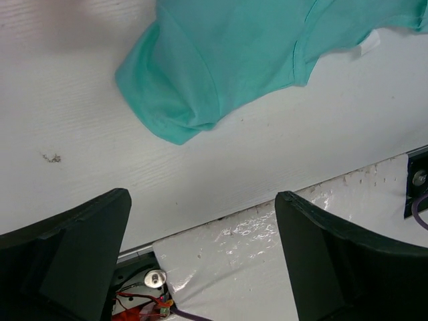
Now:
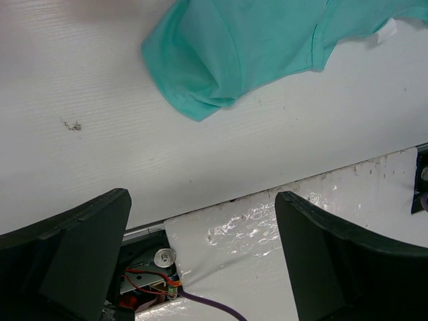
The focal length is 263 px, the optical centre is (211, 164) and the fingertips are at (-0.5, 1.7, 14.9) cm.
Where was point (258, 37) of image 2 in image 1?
[235, 59]
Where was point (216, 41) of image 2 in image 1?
[189, 70]
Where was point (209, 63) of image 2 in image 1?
[184, 92]
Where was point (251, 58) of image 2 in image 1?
[229, 81]
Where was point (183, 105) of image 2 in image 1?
[163, 131]
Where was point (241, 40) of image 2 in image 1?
[216, 65]
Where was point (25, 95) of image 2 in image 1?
[0, 132]
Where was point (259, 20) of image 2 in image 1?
[235, 42]
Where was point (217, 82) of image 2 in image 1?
[193, 111]
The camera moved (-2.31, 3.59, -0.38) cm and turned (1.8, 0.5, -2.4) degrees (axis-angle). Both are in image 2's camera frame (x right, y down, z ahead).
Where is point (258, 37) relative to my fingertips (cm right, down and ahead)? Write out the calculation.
Match in image 1: (235, 59)
Lens distortion: small
With the camera's turn undone = (235, 59) rotated by (-1.8, -0.5, 2.4) degrees = (237, 70)
Disparity in y = 70 - 37 = 33 px
Pixels from centre = 70 - 164 = -94 px
Depth = (focal length * move down - pixels from centre * move ahead) / disparity = (263 * 3.59 - (-94) * (-0.38)) / 33 = (944.17 - 35.72) / 33 = 908.45 / 33 = 27.5 cm
Right of the camera ~ 5.0 cm
Down from the camera ~ -13.5 cm
From the fingertips = (right, down, depth) - fingertips = (5.0, -13.5, 27.5) - (-0.5, 1.7, 14.9) = (5.5, -15.2, 12.6) cm
If I closed now, would that point be between the fingertips? no
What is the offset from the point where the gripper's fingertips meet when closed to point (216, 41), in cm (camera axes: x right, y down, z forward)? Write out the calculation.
Match in image 1: (189, 70)
Lens distortion: small
With the camera's turn undone = (189, 70) rotated by (-1.8, -0.5, 2.4) degrees = (191, 78)
Disparity in y = 78 - 41 = 37 px
Pixels from centre = 78 - 164 = -86 px
Depth = (focal length * move down - pixels from centre * move ahead) / disparity = (263 * 3.59 - (-86) * (-0.38)) / 37 = (944.17 - 32.68) / 37 = 911.49 / 37 = 24.6 cm
Right of the camera = (x - centre x) * depth / focal length = (216 - 211) * 24.6 / 263 = 0.5 cm
Down from the camera = (y - centre y) * depth / focal length = (41 - 164) * 24.6 / 263 = -11.5 cm
From the fingertips = (right, down, depth) - fingertips = (0.5, -11.5, 24.6) - (-0.5, 1.7, 14.9) = (1.0, -13.2, 9.7) cm
If I closed now, would that point be between the fingertips? no
